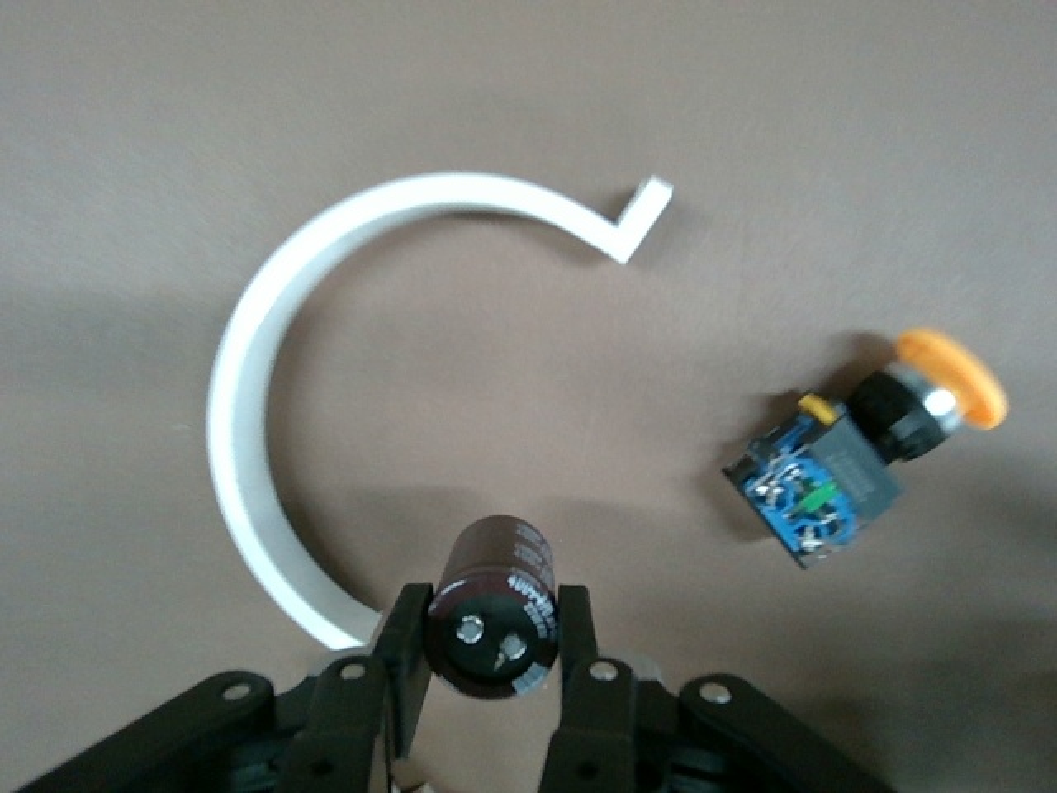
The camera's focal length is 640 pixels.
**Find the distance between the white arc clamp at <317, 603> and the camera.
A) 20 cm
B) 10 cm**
A

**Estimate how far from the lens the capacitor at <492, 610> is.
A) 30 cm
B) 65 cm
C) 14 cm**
C

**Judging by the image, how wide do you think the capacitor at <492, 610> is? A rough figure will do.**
3 cm

